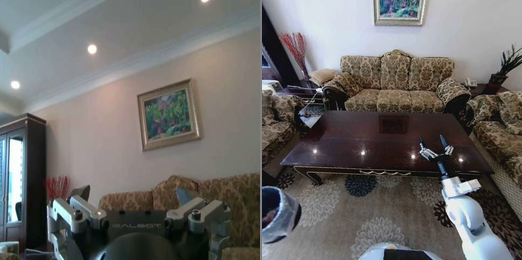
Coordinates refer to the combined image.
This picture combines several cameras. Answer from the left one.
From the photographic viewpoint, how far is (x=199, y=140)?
2.36 meters

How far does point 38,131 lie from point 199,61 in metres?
2.75

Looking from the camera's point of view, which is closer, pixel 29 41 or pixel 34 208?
pixel 29 41

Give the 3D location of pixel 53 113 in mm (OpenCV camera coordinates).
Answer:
(-1437, -227, 3259)

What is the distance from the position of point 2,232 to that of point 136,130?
2.47 meters

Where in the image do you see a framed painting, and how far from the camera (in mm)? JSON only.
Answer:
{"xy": [169, 114], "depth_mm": 2540}

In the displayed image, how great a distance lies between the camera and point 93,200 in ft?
8.57

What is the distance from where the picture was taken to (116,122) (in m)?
2.80

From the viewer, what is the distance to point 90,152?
112.58 inches

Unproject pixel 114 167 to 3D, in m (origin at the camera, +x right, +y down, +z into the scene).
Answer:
(-0.237, 0.431, 2.680)

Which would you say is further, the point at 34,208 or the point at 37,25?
the point at 34,208

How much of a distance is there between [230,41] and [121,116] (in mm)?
1710

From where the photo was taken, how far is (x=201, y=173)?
2.28 metres

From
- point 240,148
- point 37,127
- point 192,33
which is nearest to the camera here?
point 240,148

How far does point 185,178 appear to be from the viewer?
2.26m

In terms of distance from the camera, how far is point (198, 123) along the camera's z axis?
2383 mm

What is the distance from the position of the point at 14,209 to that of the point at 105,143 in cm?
164.9

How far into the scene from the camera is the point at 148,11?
2189 millimetres
